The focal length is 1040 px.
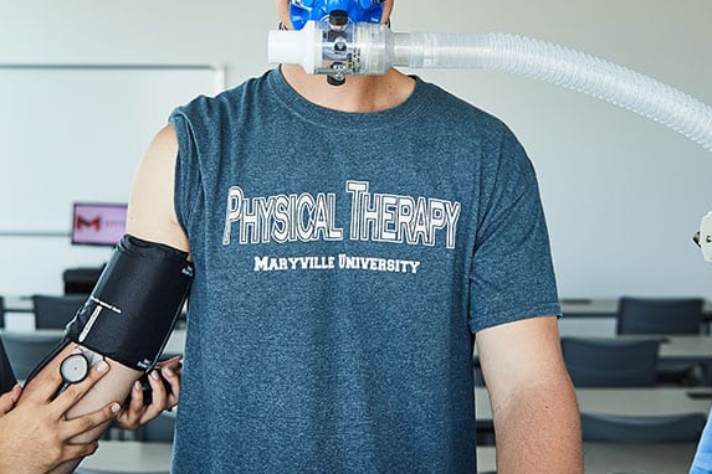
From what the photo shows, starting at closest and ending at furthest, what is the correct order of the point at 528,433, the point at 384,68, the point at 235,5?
the point at 384,68, the point at 528,433, the point at 235,5

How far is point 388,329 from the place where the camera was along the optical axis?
48.3 inches

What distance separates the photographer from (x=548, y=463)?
1.17 metres

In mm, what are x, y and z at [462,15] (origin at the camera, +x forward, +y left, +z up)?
(7456, -775, 1612)

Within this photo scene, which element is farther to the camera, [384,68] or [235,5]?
[235,5]

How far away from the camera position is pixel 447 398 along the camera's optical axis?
1247 mm

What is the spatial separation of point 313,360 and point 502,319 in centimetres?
23

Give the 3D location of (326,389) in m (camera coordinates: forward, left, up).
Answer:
(1.22, 0.04, -0.18)

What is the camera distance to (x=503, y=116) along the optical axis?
24.6ft

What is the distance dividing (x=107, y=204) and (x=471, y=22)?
9.57 feet

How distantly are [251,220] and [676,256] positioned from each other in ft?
22.5

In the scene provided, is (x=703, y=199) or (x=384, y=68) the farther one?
(x=703, y=199)

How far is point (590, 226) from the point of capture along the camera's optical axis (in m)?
7.67

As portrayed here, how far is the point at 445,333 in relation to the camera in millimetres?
1237

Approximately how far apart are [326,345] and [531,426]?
25cm

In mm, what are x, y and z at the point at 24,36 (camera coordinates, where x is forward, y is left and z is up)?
(7435, 2420, 1463)

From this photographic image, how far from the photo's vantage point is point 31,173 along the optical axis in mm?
7505

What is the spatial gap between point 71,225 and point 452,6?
3.15 meters

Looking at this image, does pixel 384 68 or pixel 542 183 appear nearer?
pixel 384 68

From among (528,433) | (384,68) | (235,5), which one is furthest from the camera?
(235,5)

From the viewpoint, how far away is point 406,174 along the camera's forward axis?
1.26 metres

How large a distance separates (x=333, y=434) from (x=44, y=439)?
1.13 feet

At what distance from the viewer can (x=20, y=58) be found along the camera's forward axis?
7432 mm
